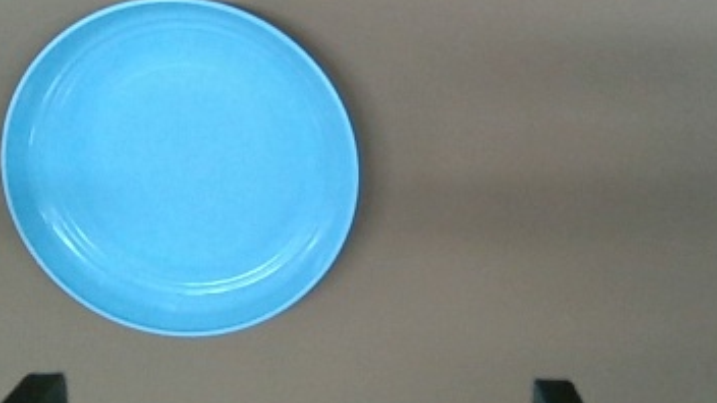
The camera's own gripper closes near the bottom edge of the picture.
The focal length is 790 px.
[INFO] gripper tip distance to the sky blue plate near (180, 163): 312mm
